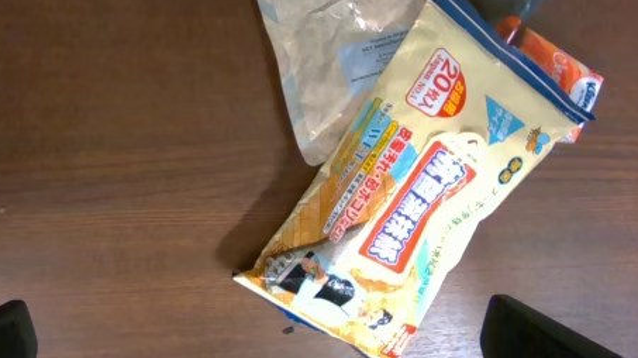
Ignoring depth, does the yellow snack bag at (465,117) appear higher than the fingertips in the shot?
Yes

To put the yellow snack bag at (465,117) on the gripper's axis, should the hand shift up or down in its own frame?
Down

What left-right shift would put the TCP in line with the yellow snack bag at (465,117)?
Right: 12.3 cm

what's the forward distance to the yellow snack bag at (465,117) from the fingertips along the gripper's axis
18.9 cm

